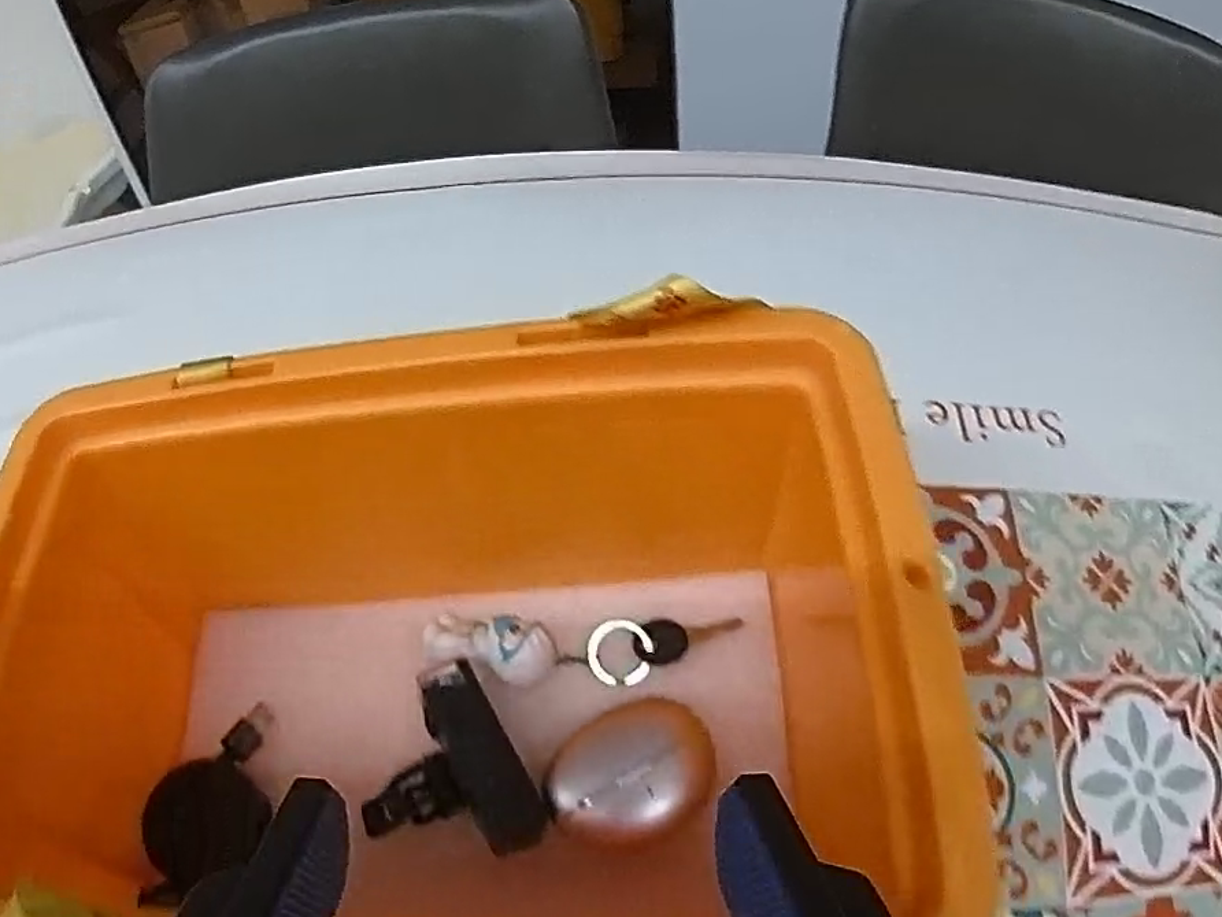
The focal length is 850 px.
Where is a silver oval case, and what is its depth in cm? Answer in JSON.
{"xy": [630, 773], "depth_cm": 28.5}
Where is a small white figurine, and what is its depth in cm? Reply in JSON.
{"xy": [497, 650], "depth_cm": 31.7}
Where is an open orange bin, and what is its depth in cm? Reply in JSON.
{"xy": [914, 735], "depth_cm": 17.8}
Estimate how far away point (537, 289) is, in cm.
48.2
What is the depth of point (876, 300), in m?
0.45
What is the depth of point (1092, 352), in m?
0.41
